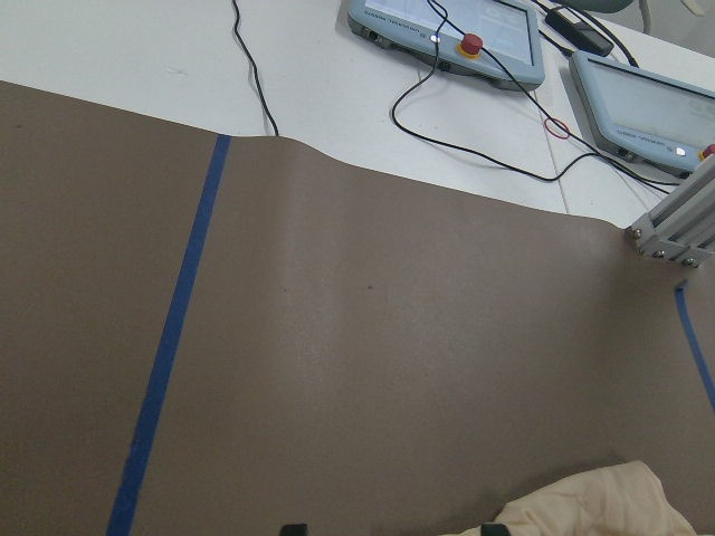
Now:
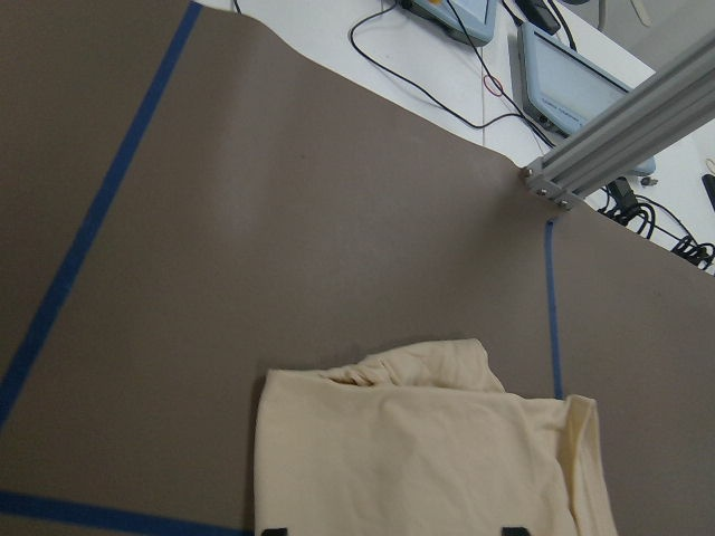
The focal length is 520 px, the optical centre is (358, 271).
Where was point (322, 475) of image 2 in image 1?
out of view
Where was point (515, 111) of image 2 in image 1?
[588, 150]
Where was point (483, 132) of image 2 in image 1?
[559, 184]
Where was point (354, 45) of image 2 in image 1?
[398, 124]
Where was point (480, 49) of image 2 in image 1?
[533, 92]
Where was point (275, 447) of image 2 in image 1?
out of view
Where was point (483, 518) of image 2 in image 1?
out of view
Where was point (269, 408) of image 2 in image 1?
out of view
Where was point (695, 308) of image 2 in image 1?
out of view
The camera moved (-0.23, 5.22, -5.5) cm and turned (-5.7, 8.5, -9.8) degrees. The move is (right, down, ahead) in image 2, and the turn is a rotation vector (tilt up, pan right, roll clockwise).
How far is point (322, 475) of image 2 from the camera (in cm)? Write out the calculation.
In image 1: out of view, so can't triangulate
Depth by eye ≈ 30.8 cm
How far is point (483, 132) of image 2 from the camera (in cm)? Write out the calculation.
In image 1: (559, 184)
Lens distortion: small
Without the rotation = (559, 184) rotated by (5.7, -8.5, 9.8) degrees = (493, 164)
Shift in y = 164 - 132 = 32 px
Pixels from centre = 164 - 271 = -107 px
Depth = (focal length * move down - pixels from centre * move ahead) / shift = (520 * 5.22 - (-107) * (-5.5)) / 32 = (2714.4 - 588.5) / 32 = 2125.9 / 32 = 66.4 cm
